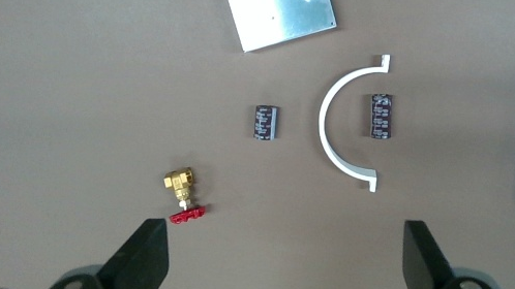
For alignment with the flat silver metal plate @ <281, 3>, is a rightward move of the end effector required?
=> nope
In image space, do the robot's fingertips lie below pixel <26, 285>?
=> Nope.
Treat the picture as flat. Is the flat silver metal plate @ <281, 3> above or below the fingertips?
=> Above.
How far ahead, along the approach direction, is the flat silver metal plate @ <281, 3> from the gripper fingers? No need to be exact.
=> Approx. 15 in.
